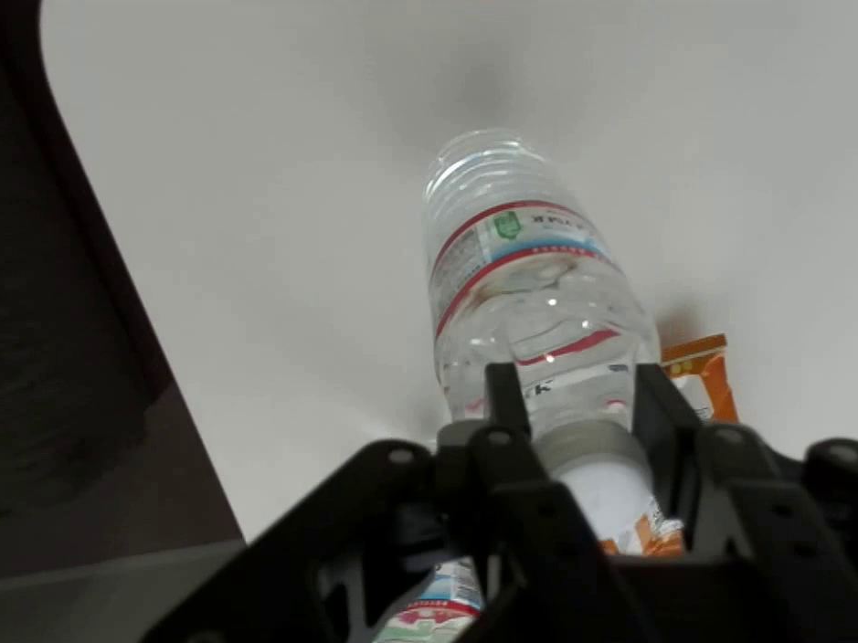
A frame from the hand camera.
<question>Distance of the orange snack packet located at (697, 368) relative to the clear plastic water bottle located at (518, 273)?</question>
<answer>Best guess: 20.3 centimetres.</answer>
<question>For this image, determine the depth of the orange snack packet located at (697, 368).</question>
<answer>Estimated at 35.3 centimetres.</answer>
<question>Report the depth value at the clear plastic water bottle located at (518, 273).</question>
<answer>About 18.6 centimetres.</answer>
